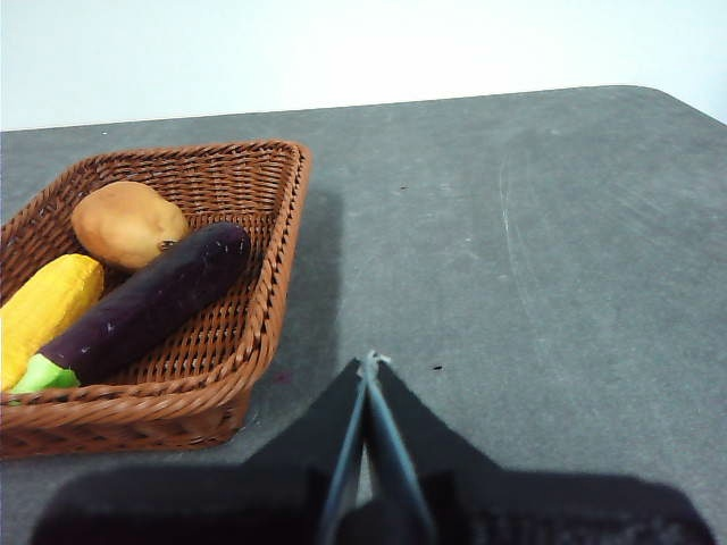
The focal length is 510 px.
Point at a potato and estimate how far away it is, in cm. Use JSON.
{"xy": [126, 221], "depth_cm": 31.8}
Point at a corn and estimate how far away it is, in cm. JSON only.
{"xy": [42, 311], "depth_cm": 27.4}
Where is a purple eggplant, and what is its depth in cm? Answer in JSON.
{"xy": [153, 300], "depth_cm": 28.3}
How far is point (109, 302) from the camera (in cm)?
27.5
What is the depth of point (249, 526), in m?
0.052
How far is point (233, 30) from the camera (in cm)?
66.3
